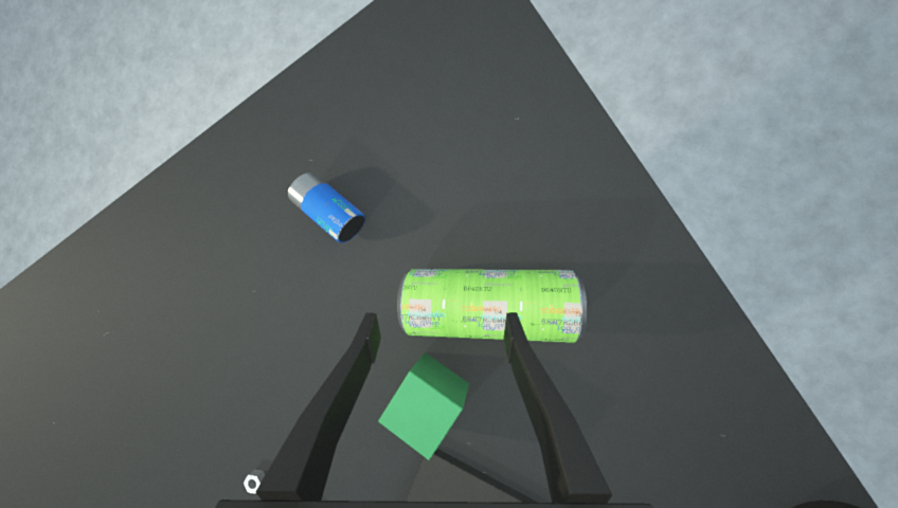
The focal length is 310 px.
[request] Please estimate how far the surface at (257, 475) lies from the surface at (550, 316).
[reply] 316 millimetres
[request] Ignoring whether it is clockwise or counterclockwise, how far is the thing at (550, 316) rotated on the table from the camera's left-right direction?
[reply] 0°
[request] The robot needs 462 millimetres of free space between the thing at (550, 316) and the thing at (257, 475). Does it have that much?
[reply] Nope
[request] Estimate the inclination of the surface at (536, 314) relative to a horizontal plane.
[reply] 7°
